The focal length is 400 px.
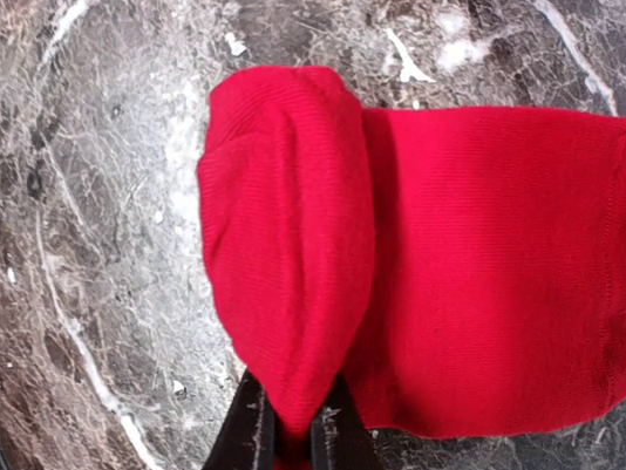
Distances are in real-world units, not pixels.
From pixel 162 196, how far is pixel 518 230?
0.292 ft

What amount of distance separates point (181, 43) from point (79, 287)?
3.07 inches

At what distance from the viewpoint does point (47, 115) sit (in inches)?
4.20

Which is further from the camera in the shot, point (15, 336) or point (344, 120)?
point (15, 336)

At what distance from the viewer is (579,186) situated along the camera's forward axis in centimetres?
8.2

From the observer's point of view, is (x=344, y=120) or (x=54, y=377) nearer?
(x=344, y=120)

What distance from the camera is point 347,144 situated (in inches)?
2.70

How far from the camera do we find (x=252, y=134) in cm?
6.8

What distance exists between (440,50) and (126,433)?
0.143 m

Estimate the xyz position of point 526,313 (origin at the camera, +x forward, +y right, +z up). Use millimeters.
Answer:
(81, 48, -17)

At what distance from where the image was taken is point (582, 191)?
0.268 ft

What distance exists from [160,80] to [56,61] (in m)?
0.045

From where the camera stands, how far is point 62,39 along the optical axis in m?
0.106

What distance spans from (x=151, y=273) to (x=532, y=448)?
11.8 centimetres

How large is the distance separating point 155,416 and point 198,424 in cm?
1.4

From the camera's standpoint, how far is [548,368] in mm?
80

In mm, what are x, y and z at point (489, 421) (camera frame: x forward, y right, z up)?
(81, 42, -43)

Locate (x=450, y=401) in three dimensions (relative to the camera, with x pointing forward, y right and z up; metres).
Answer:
(0.083, 0.032, -0.038)

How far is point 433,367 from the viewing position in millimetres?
83

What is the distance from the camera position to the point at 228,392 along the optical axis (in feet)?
0.331

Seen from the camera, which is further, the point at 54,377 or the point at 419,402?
the point at 54,377
